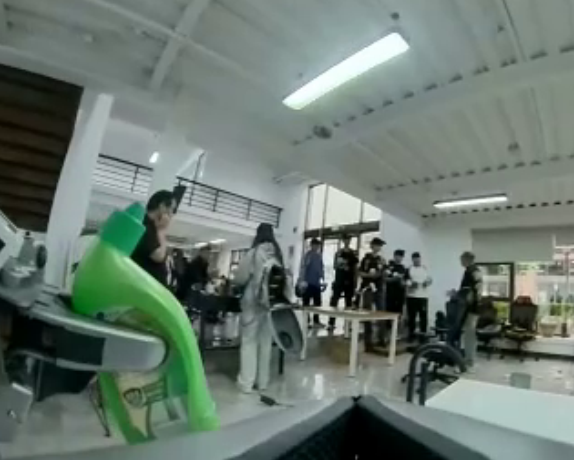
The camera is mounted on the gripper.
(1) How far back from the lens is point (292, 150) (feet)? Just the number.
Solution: 12.3
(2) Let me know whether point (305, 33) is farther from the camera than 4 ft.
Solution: Yes
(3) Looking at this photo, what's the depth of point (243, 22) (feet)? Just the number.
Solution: 6.4
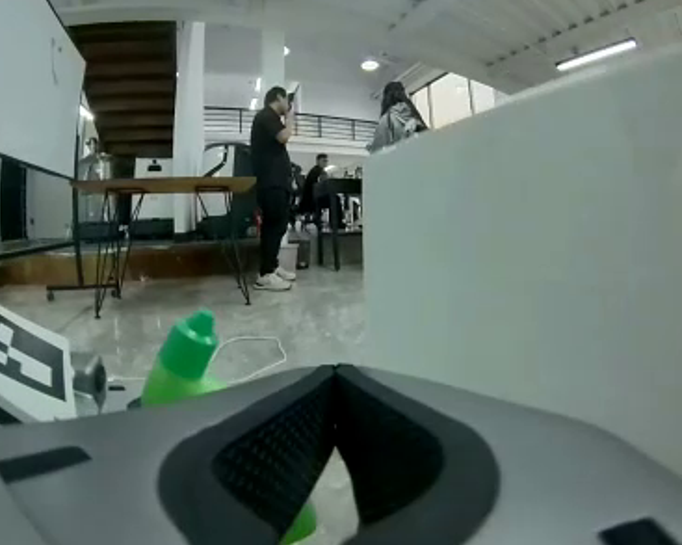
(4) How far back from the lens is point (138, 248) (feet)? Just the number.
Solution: 7.0
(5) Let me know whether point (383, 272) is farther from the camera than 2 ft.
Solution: No
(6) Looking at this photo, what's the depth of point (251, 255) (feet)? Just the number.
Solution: 8.5
